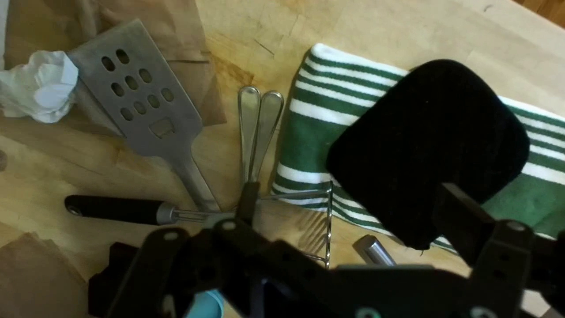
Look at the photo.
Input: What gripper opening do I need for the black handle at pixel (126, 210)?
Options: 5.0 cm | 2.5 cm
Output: 2.5 cm
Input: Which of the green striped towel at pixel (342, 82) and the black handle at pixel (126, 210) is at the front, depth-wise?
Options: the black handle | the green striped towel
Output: the green striped towel
